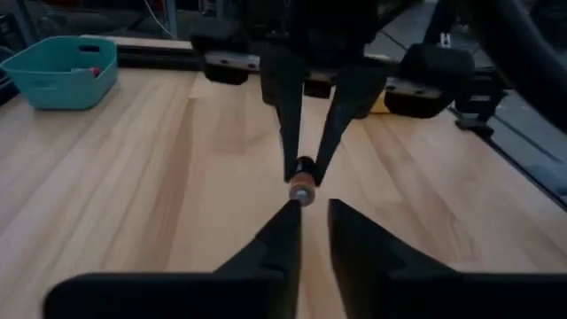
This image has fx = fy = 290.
- I'd like the distance from the camera to the surface at (213, 145). [millimetres] Digits only.
= 376
- Give me the range from the camera to the surface at (113, 67). [millimetres] Digits only.
= 469
- Determine whether the surface at (205, 243) is located at a distance greater than 100 mm from the camera.
= Yes.
- Depth reading at the surface at (51, 213), in millimetres? Digits only.
= 266
- The surface at (113, 67) from the surface at (205, 243), distance, in millimetres? Digits only.
= 376
- Does the surface at (58, 261) fall at a range of less than 400 mm from the camera?
= Yes.
- Which of the surface at (458, 188) or the surface at (272, 226) is the shorter distance from the camera?
= surface at (272, 226)
- Say how far the surface at (58, 261) is from the surface at (213, 145). [millimetres] Digits only.
= 200
